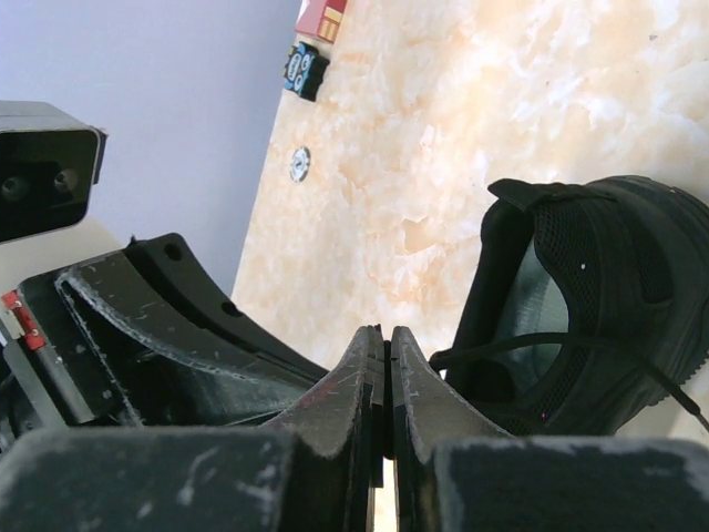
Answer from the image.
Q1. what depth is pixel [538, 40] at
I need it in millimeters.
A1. 299

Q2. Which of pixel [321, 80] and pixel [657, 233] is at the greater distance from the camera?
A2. pixel [321, 80]

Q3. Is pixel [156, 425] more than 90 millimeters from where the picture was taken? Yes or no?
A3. Yes.

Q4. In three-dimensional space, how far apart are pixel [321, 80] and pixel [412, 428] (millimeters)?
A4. 513

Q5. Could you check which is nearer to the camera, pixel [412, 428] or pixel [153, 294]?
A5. pixel [412, 428]

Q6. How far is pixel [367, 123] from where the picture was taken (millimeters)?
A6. 451

